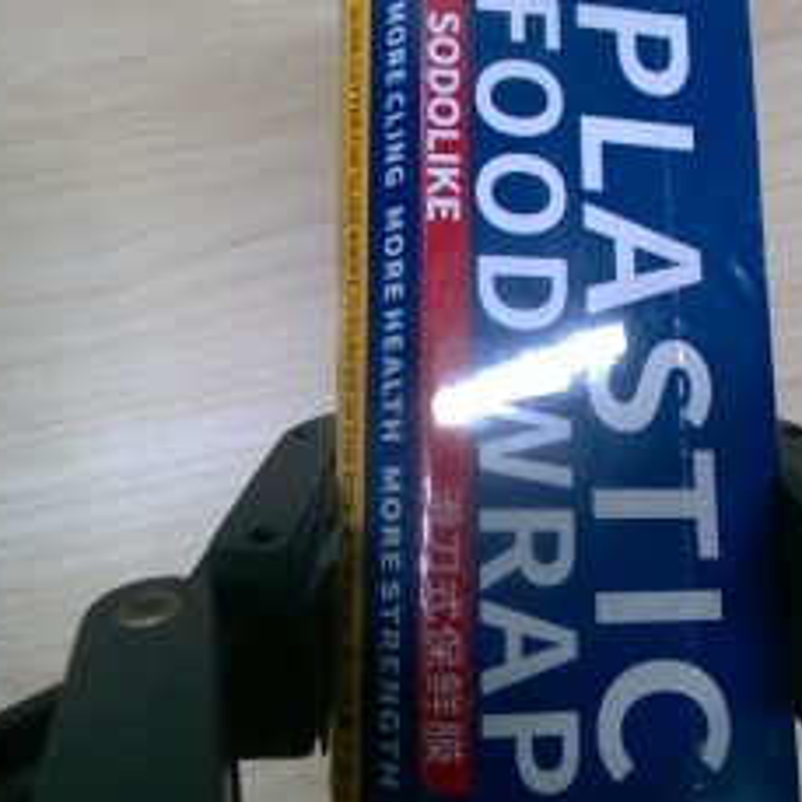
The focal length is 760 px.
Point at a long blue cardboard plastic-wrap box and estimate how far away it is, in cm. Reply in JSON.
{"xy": [569, 351], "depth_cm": 8.5}
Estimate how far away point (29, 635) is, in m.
0.21
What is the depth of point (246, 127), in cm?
23.0
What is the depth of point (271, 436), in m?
0.22
